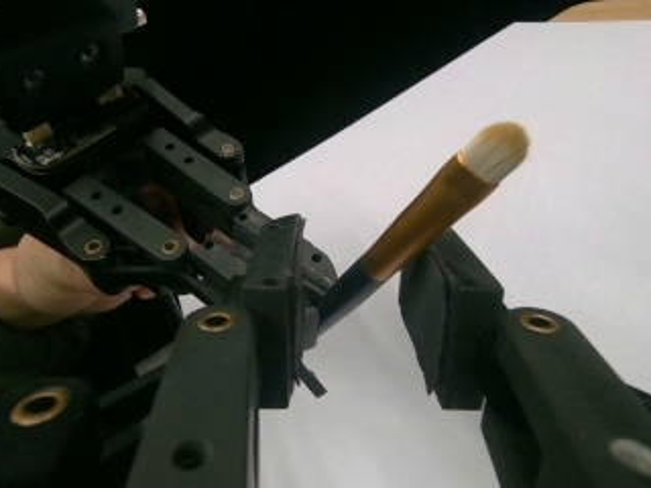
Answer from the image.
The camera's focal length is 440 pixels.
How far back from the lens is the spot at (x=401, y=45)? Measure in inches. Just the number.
46.1
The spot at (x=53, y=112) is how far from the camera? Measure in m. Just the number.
0.145
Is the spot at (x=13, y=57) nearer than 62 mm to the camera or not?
No.
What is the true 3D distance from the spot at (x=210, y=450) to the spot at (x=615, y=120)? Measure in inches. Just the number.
14.2
